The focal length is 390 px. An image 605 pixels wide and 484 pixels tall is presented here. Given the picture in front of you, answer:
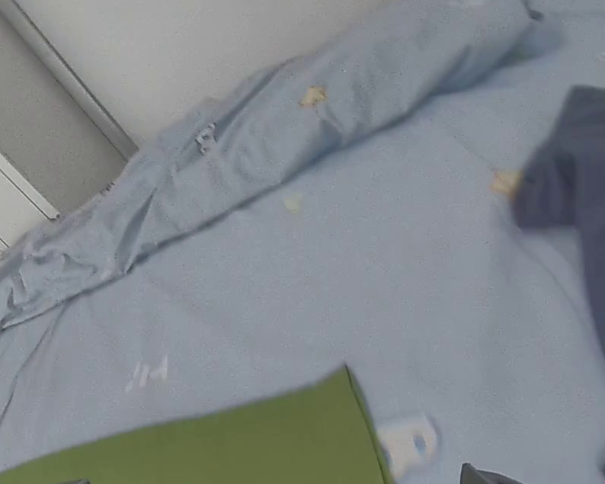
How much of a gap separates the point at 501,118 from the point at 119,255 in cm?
49.9

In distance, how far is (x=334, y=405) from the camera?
0.208 metres

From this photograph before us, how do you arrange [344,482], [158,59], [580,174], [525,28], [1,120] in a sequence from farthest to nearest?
[158,59] → [1,120] → [525,28] → [580,174] → [344,482]

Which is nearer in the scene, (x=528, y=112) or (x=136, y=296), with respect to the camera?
(x=528, y=112)

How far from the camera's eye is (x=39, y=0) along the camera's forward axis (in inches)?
46.26

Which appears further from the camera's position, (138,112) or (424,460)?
(138,112)

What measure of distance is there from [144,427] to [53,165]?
4.170 ft

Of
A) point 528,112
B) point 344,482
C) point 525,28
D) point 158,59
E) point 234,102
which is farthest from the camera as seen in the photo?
point 158,59

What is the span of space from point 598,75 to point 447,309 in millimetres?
286

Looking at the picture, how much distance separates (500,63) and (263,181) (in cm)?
30.2

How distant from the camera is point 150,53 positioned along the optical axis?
1338mm

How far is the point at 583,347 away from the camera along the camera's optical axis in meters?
0.165

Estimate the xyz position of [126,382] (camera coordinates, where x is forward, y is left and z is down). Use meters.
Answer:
(0.327, 0.162, 0.128)

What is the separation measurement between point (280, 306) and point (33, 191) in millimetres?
1201

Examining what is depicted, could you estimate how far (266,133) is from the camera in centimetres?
47.9

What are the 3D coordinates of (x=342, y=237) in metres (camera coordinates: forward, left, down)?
(0.327, -0.033, -0.004)

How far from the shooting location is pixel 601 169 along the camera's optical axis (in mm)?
190

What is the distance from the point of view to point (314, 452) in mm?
190

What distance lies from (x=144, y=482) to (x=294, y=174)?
35.4 centimetres

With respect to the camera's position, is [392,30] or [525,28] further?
[392,30]

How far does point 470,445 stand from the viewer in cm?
16.0

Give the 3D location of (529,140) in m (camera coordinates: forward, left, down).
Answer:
(0.294, -0.182, -0.084)

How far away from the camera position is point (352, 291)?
0.274 meters
